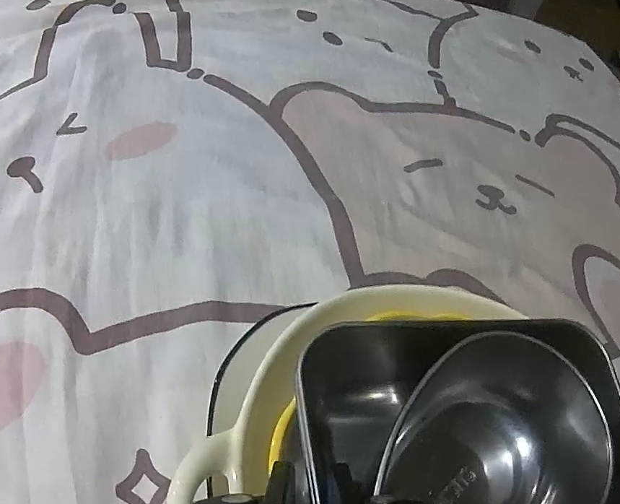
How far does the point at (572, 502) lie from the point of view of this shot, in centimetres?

Around 16.4 cm

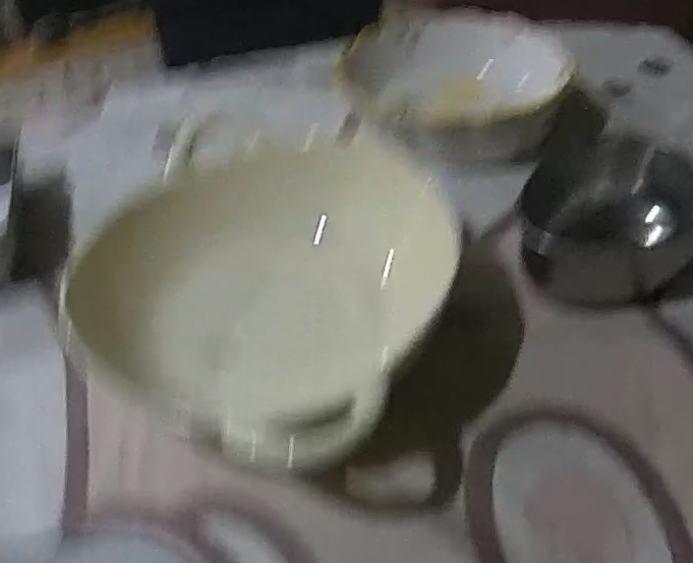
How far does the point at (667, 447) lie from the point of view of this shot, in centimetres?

Around 29.3 cm

